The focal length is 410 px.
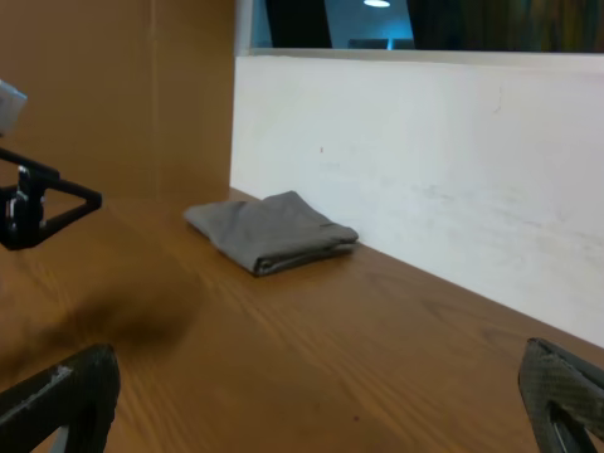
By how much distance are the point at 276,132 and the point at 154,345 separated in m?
0.64

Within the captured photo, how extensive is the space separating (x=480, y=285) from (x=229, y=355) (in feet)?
1.36

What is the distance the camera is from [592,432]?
0.07m

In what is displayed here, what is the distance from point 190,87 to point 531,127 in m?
0.78

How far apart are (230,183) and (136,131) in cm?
28.4

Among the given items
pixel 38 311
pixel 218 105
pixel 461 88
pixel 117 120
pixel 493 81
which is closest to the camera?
pixel 38 311

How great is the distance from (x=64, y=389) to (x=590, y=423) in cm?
9.6

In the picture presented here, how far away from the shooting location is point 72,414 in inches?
3.26

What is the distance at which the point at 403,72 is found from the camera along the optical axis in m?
0.70

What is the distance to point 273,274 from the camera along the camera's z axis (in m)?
0.66

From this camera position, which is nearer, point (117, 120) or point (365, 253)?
point (365, 253)

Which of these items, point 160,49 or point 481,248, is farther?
point 160,49

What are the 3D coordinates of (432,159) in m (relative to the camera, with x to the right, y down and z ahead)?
(0.220, -0.114, 0.681)

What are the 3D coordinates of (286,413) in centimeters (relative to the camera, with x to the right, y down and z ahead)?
(-1.5, 17.7, 38.6)

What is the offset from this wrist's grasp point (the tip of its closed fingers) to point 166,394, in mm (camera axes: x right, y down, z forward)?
(-133, 128, 303)

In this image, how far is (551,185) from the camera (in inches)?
21.57

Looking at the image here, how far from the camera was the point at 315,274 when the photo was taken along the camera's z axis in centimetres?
67.1

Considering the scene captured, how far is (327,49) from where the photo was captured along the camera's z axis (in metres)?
0.86

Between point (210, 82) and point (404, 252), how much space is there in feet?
2.17

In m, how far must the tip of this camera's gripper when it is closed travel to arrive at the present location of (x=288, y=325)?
0.44

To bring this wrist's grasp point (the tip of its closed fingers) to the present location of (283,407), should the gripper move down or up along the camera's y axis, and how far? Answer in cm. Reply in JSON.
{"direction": "down", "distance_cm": 13.9}

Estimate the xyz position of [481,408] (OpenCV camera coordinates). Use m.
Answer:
(0.184, 0.186, 0.410)

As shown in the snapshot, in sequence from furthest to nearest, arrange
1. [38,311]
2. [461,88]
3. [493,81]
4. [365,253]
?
[365,253], [461,88], [493,81], [38,311]

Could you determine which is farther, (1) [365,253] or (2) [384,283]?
(1) [365,253]

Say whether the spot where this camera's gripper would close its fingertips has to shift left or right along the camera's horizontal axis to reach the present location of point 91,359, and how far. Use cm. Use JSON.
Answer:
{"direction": "left", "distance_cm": 4.8}

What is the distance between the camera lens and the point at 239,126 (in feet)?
3.59

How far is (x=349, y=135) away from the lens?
81.1 cm
